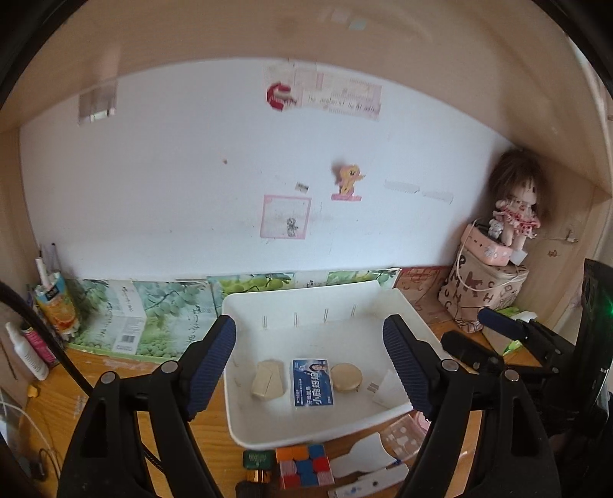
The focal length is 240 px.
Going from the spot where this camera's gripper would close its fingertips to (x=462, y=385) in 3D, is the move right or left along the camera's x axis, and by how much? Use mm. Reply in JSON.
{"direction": "right", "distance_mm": 53}

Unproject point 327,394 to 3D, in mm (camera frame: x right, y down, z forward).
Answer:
(28, 189, 282)

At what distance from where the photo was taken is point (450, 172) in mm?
369

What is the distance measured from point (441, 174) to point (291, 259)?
12.58 inches

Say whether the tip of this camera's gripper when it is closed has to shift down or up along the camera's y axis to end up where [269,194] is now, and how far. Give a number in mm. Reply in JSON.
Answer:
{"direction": "up", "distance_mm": 123}

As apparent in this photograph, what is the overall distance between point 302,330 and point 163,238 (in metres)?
0.292

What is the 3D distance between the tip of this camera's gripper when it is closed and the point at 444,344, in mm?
108

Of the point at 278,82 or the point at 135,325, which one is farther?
the point at 135,325

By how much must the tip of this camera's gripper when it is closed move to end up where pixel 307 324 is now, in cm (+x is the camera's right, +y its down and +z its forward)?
(0.0, 9.4, 30.4)

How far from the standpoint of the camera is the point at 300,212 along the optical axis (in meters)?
0.355

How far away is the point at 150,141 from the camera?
245mm

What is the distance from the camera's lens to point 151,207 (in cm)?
29.3

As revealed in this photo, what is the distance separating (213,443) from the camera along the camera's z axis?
0.727 ft

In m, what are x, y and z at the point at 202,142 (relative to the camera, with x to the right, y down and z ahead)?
(-0.141, -0.153, 0.268)

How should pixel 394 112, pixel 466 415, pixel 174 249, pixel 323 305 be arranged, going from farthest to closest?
pixel 323 305, pixel 174 249, pixel 394 112, pixel 466 415

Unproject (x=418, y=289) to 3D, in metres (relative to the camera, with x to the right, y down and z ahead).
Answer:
(0.264, 0.078, 0.510)

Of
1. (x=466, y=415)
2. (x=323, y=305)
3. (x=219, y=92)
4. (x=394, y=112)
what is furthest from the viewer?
(x=323, y=305)

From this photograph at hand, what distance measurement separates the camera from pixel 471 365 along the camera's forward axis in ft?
0.382

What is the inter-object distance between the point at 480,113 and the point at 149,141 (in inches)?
22.92

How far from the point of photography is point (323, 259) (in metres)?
0.407

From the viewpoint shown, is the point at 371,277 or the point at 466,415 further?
the point at 371,277

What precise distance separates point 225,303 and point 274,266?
103 millimetres

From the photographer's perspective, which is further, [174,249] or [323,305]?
[323,305]

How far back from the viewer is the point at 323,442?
0.797 ft

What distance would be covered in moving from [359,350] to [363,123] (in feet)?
1.240

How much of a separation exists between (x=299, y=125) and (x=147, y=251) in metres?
0.307

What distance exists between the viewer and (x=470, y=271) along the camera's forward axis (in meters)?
0.416
